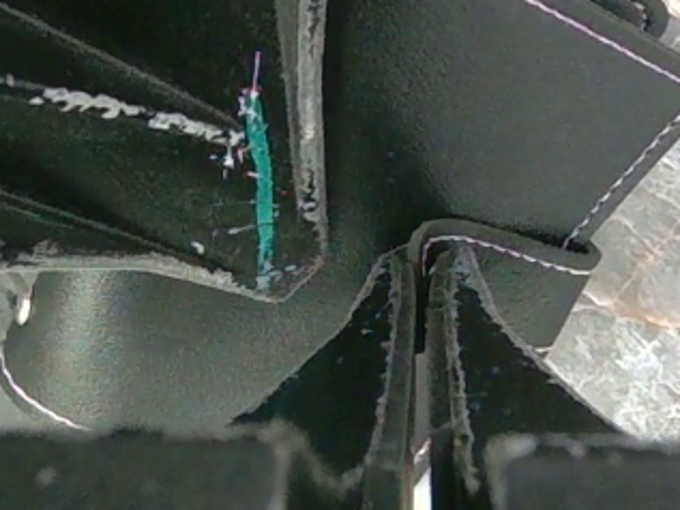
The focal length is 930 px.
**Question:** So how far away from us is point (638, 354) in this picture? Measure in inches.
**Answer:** 6.8in.

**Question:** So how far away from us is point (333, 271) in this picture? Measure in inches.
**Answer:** 6.4in.

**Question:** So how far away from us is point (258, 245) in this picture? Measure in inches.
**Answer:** 5.3in.

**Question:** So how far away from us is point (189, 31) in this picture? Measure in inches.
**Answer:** 4.1in.

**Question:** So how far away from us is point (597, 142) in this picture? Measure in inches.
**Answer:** 5.7in.

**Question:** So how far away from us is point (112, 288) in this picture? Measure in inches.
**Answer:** 6.2in.

